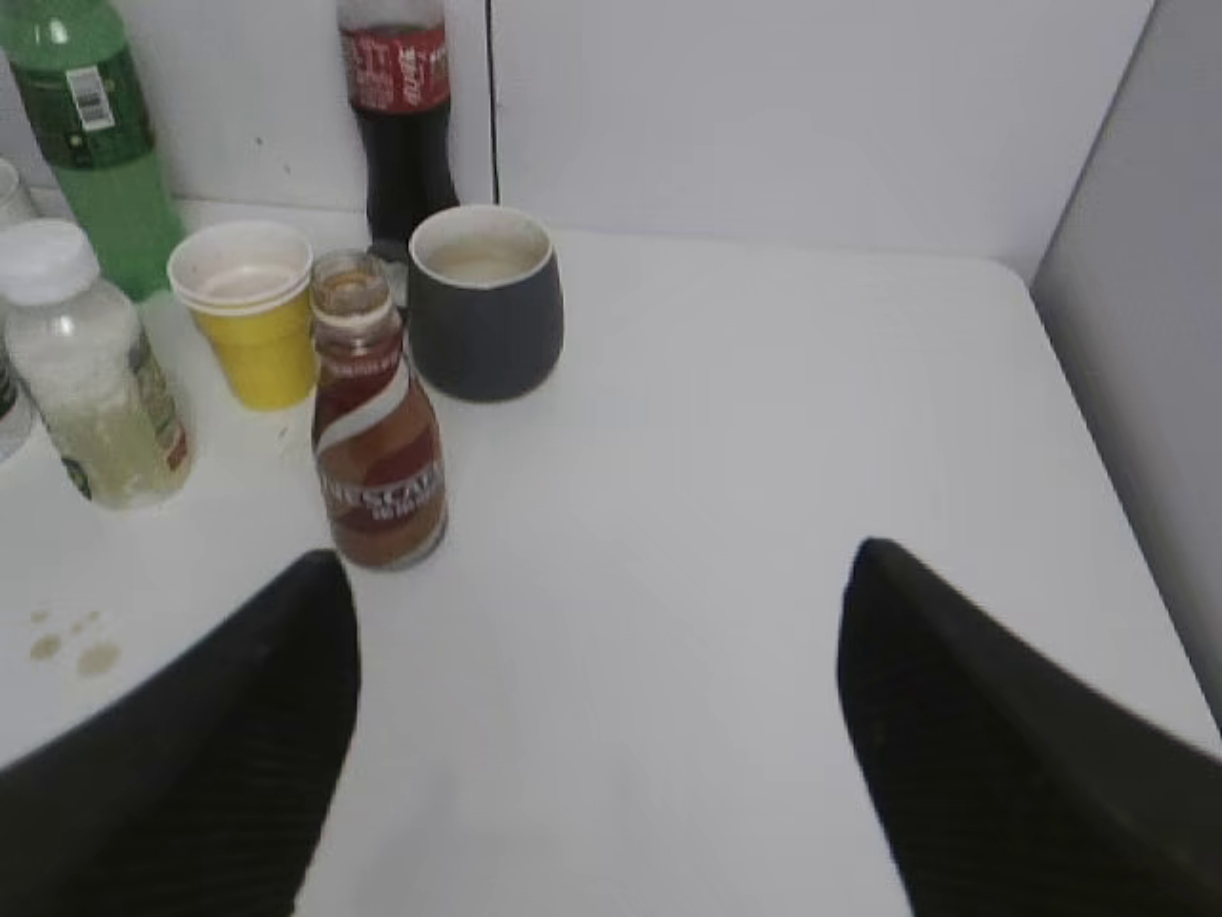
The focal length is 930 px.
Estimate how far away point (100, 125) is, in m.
0.500
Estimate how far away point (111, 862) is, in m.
0.063
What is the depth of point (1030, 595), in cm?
46.1
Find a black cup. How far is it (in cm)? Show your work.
Position in the image: (485, 300)
Opposite edges: (484, 205), (484, 400)
Size in the image = 400 − 205 = 195 px
Physical size ≈ 11.0 cm
Distance = focal length × physical size / size in the image = 930 × 11.0 / 195 = 52.5 cm
